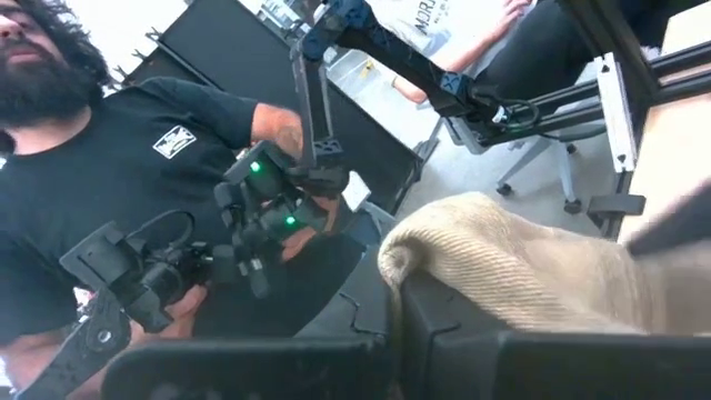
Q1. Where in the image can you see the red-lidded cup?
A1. I don't see the red-lidded cup anywhere in the frame.

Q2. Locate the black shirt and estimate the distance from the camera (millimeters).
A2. (146, 145), 649 mm

